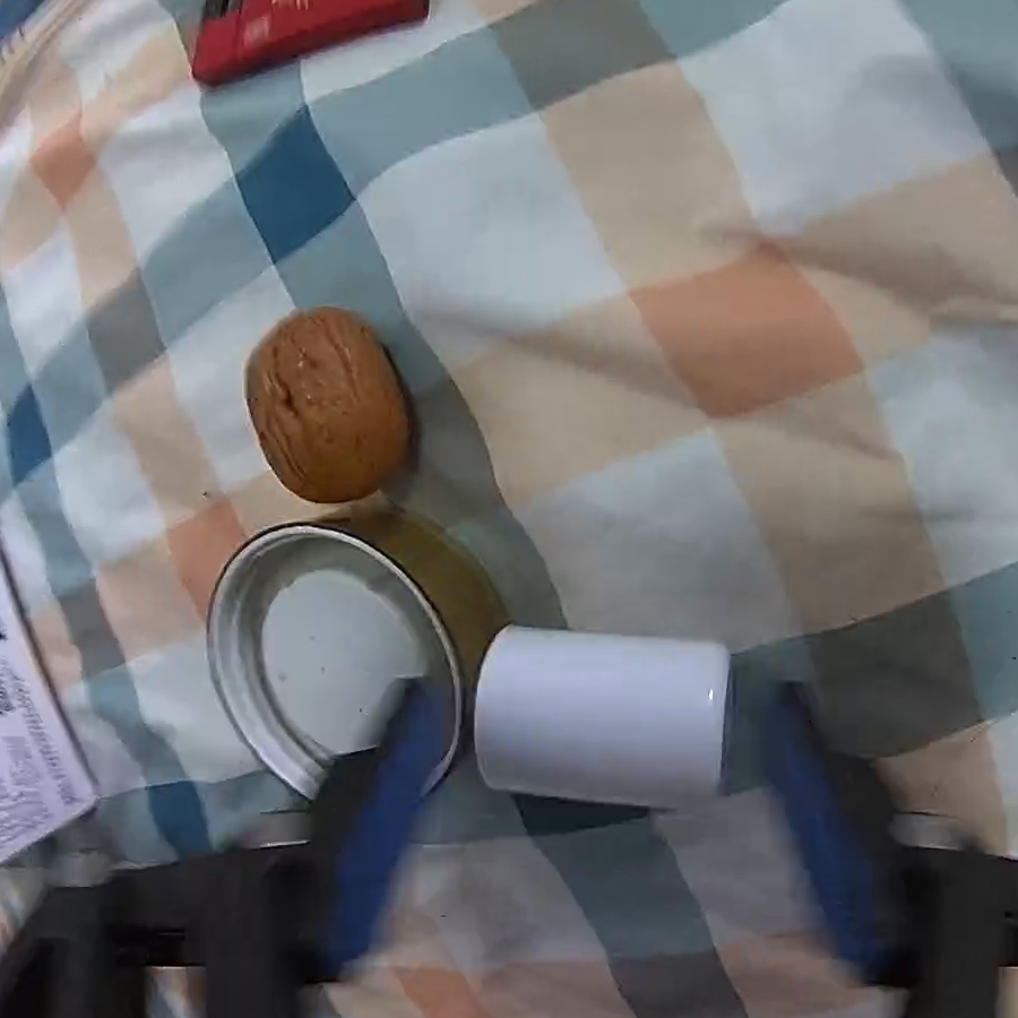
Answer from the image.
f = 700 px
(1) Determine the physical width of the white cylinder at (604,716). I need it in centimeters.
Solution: ~2.8 centimeters.
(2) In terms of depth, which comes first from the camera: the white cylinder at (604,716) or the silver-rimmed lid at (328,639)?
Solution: The white cylinder.
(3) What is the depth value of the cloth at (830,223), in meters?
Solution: ~0.112 meters.
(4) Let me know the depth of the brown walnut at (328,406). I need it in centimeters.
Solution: ~12.6 centimeters.
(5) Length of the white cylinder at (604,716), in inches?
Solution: ~1.6 inches.
